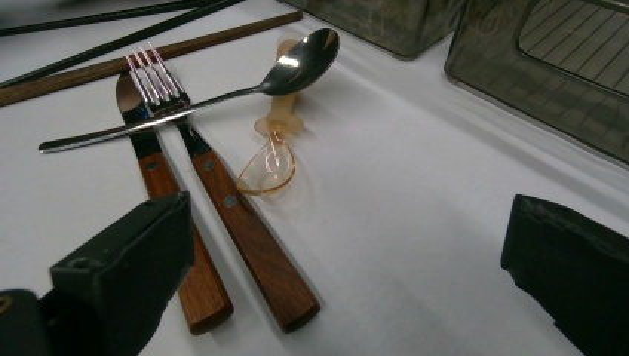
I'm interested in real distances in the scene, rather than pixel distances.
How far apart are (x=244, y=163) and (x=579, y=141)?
17.2cm

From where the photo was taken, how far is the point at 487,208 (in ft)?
0.471

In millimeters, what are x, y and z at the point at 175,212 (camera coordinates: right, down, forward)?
(-32, 8, 75)

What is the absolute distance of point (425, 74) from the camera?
203mm

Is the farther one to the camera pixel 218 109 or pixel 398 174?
pixel 218 109

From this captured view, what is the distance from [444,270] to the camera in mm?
128

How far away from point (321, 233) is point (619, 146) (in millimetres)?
147

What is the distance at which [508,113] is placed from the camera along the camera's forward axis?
7.01 inches

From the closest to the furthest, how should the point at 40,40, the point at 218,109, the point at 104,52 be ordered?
the point at 218,109, the point at 104,52, the point at 40,40

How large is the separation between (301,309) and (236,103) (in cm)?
13.2

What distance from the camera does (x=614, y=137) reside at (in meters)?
0.152

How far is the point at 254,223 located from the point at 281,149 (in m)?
0.046

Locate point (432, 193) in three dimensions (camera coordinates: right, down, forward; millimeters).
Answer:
(55, 7, 151)

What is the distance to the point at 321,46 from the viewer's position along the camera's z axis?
0.166 metres

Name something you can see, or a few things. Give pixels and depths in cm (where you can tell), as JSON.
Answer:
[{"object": "small clear plastic spoon", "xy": [272, 168]}, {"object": "fork", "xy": [244, 229], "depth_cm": 13.8}, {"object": "knife", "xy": [205, 287], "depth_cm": 12.2}, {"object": "metal spoon", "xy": [297, 63], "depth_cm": 17.0}]

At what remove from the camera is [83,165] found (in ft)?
0.582

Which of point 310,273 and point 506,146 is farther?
point 506,146

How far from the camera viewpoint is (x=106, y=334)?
0.056m
